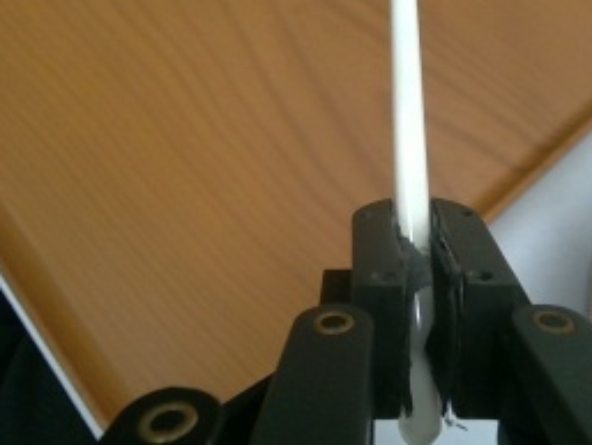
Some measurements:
**How much extra distance from the camera does the surface at (226, 17) have compared with the surface at (362, 296)?**
Around 0.132 m

**Of the surface at (505, 210) and the point at pixel (169, 132), which lies nearer to the camera?**
The surface at (505, 210)

**Which of the surface at (51, 123) or the surface at (252, 333) is the shorter distance from the camera?**
The surface at (252, 333)

**Find the distance between the surface at (116, 97) and the camera.**
Around 0.207 m

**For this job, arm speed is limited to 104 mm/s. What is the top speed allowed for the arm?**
The arm may move at up to 104 mm/s.

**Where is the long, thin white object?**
Between the black gripper jaws

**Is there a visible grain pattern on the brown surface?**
Yes, it is

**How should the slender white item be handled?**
Keep a steady, gentle grip and move it slowly so it doesn't slip or snap.

